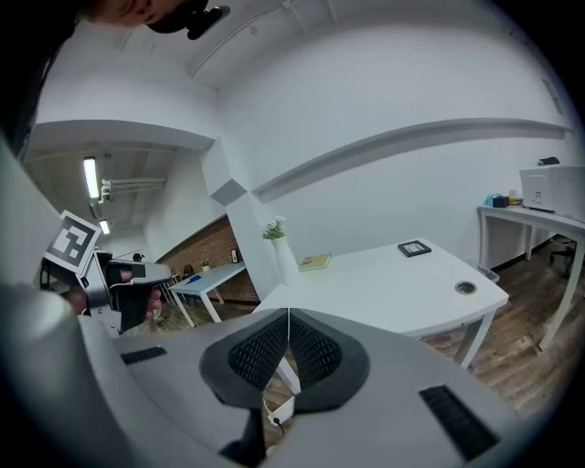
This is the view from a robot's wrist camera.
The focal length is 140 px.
Measured from the camera, the point at <209, 163> is 1.2 m away.
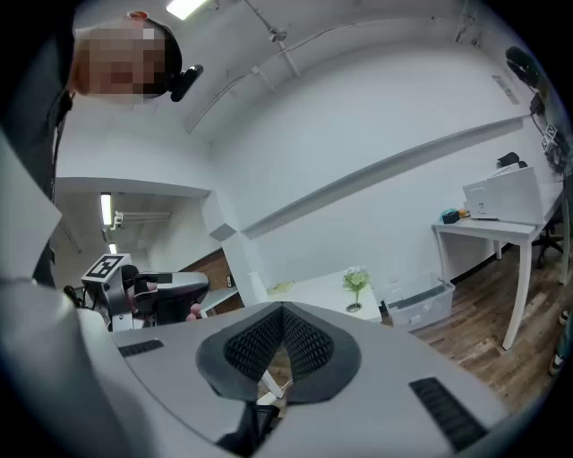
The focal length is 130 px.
Measured from the camera, the point at <395, 131> is 0.9 m away.
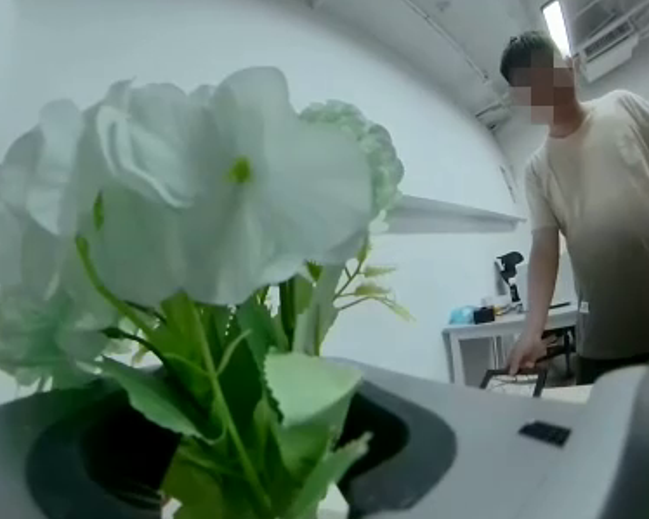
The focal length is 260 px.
Measured from the camera, the point at <406, 98> is 1.9 m away.
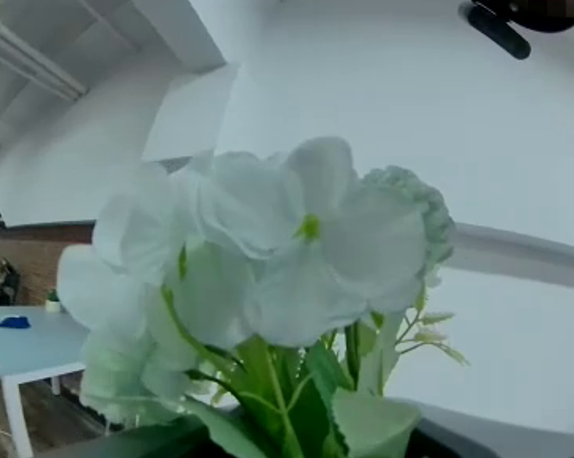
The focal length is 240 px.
Measured from the camera, the point at <133, 149> is 1.4 m away.
